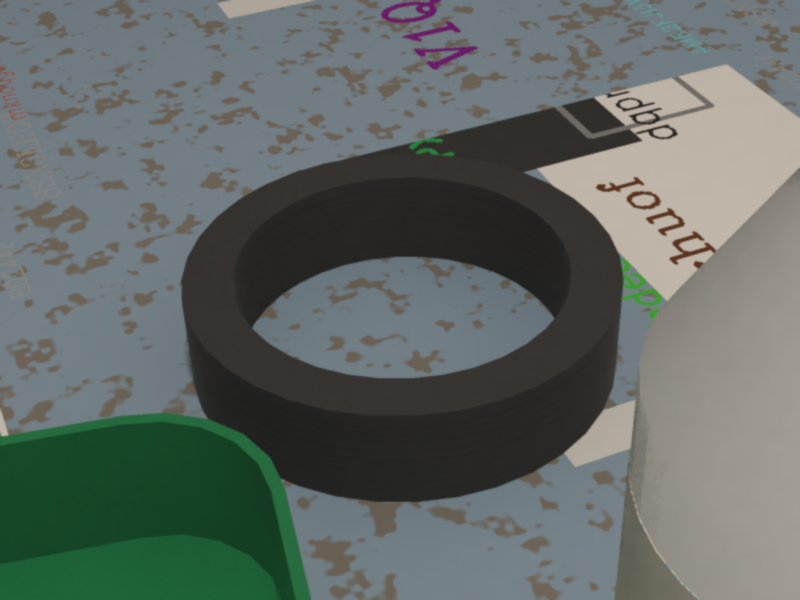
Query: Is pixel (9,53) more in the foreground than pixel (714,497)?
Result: no
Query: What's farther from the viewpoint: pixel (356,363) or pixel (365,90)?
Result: pixel (365,90)
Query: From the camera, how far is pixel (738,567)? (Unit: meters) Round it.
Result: 0.14 m
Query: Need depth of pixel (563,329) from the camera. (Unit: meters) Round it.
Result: 0.29 m
